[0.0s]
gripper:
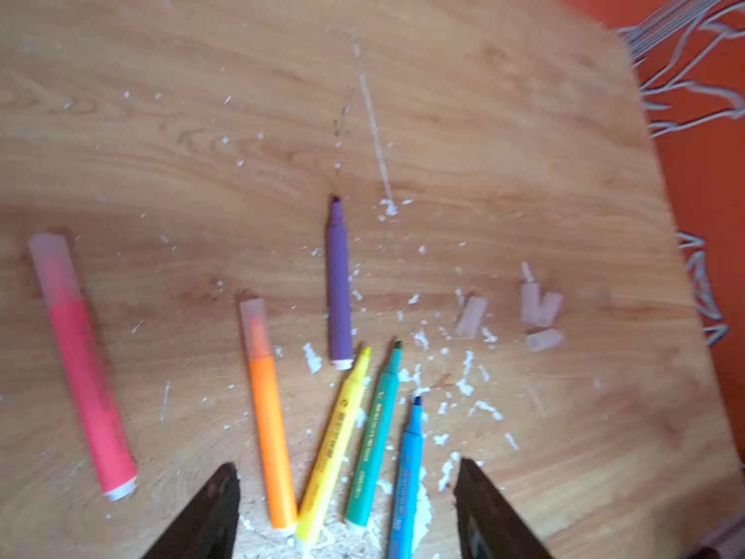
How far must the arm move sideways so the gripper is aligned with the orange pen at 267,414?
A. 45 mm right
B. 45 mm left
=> B
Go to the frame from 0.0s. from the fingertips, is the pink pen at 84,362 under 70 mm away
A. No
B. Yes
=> A
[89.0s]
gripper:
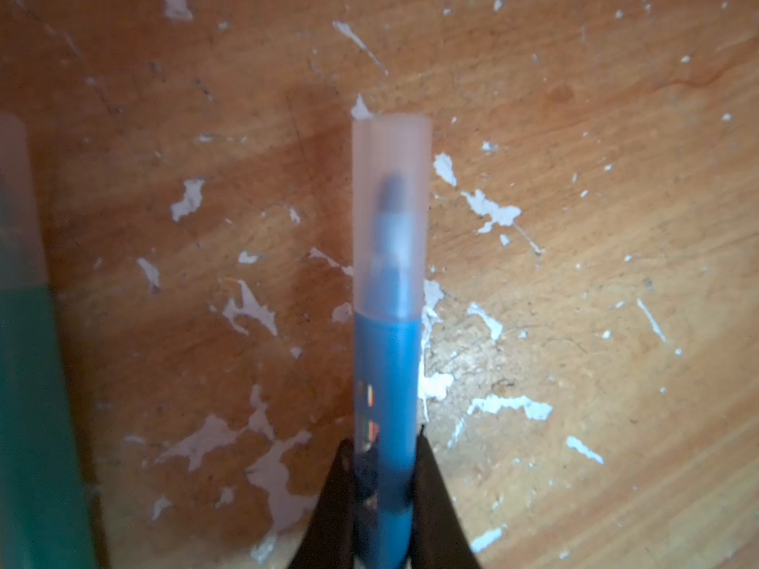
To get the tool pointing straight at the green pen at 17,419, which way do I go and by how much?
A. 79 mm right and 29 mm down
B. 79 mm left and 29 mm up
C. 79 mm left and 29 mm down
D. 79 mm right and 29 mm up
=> B
